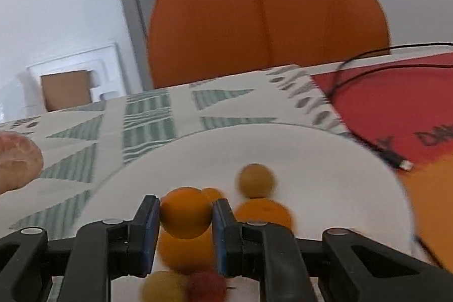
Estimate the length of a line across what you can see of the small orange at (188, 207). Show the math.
Actual size ≈ 1.9 cm
Edge pixels: (184, 239), (191, 187)
Size in the image = √((191 - 184)² + (239 - 187)²) = 52 px
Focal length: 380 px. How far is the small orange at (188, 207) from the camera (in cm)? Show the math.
Depth = focal length × actual size / size in the image = 380 × 1.9 / 52 = 13.9 cm
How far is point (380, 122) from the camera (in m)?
0.342
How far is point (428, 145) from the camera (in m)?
0.290
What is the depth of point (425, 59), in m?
0.448
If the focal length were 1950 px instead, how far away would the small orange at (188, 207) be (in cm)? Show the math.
Depth = focal length × actual size / size in the image = 1950 × 1.9 / 52 = 71.2 cm
